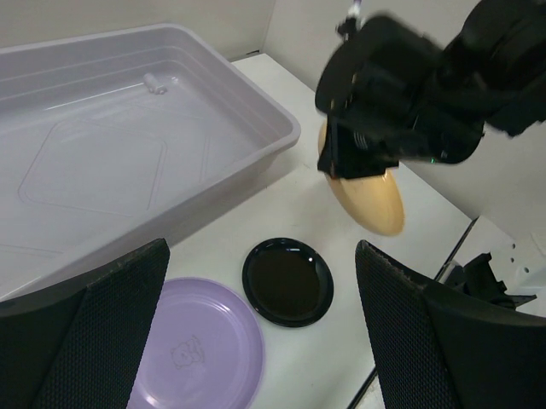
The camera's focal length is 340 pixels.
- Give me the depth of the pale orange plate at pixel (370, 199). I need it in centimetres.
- I'd estimate 47.9 centimetres.
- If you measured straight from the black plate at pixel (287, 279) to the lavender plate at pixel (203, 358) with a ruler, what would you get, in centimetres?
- Estimated: 17.1 centimetres.
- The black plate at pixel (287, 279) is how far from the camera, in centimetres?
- 53.2 centimetres, roughly.
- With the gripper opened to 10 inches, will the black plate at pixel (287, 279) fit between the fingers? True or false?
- True
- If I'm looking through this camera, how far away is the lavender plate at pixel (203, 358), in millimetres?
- Looks like 435 millimetres.
